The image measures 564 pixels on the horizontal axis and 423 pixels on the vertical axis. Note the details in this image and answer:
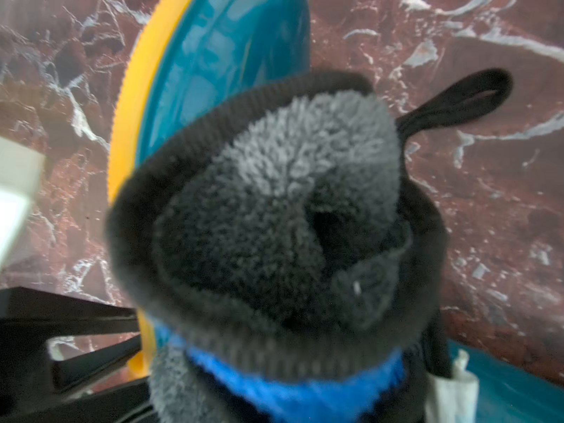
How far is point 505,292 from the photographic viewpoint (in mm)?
111

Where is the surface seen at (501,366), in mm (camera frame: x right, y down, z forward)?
(99, 65, 108)

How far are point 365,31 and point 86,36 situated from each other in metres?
0.242

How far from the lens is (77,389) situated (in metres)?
0.126

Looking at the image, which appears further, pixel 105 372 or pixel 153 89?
pixel 105 372

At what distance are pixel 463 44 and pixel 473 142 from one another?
0.139ft

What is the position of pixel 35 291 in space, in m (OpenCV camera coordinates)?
(-0.116, 0.035, 0.111)

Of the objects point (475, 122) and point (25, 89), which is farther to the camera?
point (25, 89)

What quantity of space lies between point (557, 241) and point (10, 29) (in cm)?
48.6

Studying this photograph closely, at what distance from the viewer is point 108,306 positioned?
0.414 ft

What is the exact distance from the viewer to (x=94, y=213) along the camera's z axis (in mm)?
225

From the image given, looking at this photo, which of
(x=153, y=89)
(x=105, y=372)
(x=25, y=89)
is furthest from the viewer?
(x=25, y=89)

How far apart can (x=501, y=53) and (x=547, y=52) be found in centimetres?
1.6

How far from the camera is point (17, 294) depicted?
105 millimetres

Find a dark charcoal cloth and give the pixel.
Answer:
(278,220)

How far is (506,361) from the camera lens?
0.114 m

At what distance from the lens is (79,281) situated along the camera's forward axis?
24.4 centimetres

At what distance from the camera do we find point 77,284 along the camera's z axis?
246 millimetres
